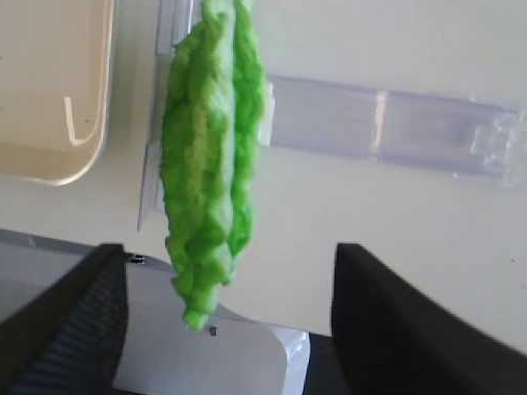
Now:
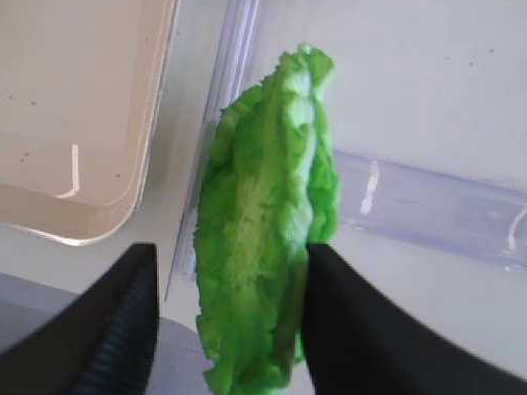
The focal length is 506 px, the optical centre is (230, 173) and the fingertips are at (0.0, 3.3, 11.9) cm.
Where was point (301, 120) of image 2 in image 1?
[220, 10]
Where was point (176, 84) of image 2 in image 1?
[130, 24]
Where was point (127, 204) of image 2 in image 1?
[96, 142]
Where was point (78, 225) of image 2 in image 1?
[56, 168]
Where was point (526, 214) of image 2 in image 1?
[467, 122]
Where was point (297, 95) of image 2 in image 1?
out of view
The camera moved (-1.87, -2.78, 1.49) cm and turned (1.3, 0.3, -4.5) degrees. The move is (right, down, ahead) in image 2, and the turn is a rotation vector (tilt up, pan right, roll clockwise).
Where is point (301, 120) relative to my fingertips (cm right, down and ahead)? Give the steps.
In image 1: (220, 10)
Lens distortion: small
Without the rotation = (220, 10) rotated by (-1.3, -0.3, 4.5) degrees = (230, 22)
Shift in y = 22 - 120 = -98 px
Pixels from centre = 22 - 173 = -151 px
Depth = (focal length * move down - pixels from centre * move ahead) / shift = (506 * (-2.78) - (-151) * 1.49) / (-98) = (-1406.68 - (-224.99)) / (-98) = -1181.69 / (-98) = 12.1 cm
Right of the camera = (x - centre x) * depth / focal length = (301 - 230) * 12.1 / 506 = 1.7 cm
Down from the camera = (y - centre y) * depth / focal length = (120 - 173) * 12.1 / 506 = -1.3 cm
Offset = (right, down, depth) - fingertips = (1.7, -1.3, 12.1) - (0.0, 3.3, 11.9) = (1.7, -4.6, 0.2) cm
Between the fingers? no
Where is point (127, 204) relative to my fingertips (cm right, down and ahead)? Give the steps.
In image 1: (96, 142)
Lens distortion: small
Without the rotation = (96, 142) rotated by (-1.3, -0.3, 4.5) degrees = (96, 143)
Shift in y = 143 - 204 = -61 px
Pixels from centre = 143 - 173 = -30 px
Depth = (focal length * move down - pixels from centre * move ahead) / shift = (506 * (-2.78) - (-30) * 1.49) / (-61) = (-1406.68 - (-44.7)) / (-61) = -1361.98 / (-61) = 22.3 cm
Right of the camera = (x - centre x) * depth / focal length = (127 - 230) * 22.3 / 506 = -4.5 cm
Down from the camera = (y - centre y) * depth / focal length = (204 - 173) * 22.3 / 506 = 1.4 cm
Offset = (right, down, depth) - fingertips = (-4.5, 1.4, 22.3) - (0.0, 3.3, 11.9) = (-4.5, -1.9, 10.4) cm
Between the fingers? no
